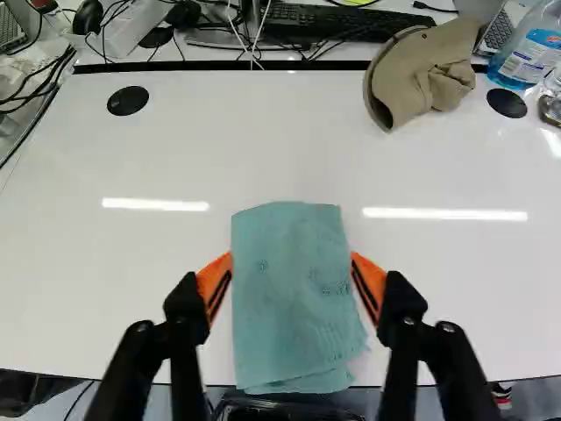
The point at 60,110 is how far from the camera?
Answer: 44 centimeters.
Estimate depth: the point at 121,62.
Answer: 49 centimeters.
Depth reading at the white worktop located at 132,264?
Answer: 32 centimeters.
